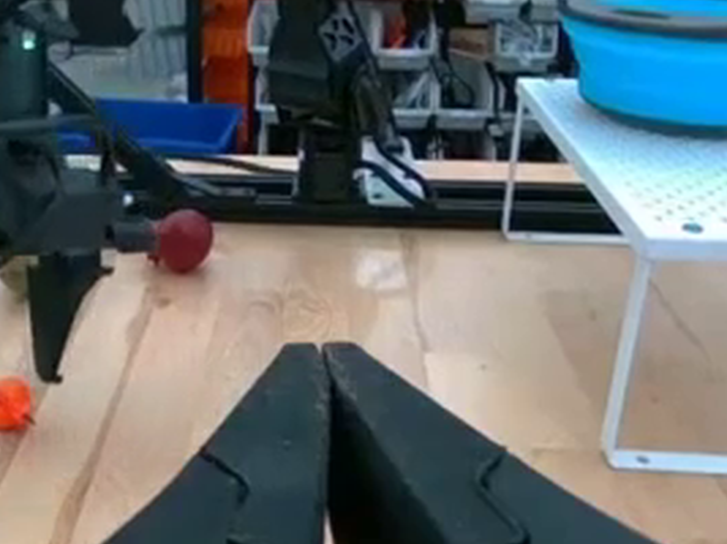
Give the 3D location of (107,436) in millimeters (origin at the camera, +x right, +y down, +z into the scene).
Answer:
(-146, 94, 488)

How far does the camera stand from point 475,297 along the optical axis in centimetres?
67.4

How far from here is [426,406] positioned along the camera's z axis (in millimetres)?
88

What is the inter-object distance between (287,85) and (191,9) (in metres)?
2.12

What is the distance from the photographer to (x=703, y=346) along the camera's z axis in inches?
24.75

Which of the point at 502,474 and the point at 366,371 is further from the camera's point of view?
the point at 366,371

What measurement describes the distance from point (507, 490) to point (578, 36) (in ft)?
1.84

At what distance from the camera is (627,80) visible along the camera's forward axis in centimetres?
57.8

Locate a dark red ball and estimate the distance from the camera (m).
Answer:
(181,243), 0.665 m

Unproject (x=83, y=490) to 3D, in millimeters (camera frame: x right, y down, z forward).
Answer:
(-147, 115, 447)

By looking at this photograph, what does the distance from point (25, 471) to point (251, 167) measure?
0.46 metres

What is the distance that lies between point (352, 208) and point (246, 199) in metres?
0.09

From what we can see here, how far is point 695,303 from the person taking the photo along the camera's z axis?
686mm

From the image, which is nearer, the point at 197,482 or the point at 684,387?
the point at 197,482

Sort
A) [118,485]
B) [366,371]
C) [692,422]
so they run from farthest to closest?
[692,422], [118,485], [366,371]

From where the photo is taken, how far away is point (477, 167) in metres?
0.89

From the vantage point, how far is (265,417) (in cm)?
8.2

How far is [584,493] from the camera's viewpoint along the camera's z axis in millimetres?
479
